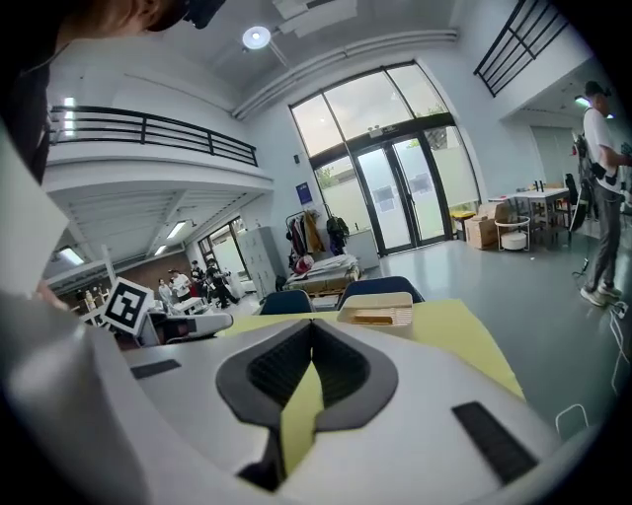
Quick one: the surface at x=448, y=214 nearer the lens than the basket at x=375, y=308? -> no
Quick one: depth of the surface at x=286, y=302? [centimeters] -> 84.2 centimeters
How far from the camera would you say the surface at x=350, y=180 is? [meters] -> 3.151 meters
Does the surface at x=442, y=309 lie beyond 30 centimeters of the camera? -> yes
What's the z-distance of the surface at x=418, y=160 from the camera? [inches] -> 98.5 inches
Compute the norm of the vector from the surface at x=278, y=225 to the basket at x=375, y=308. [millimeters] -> 3621 millimeters
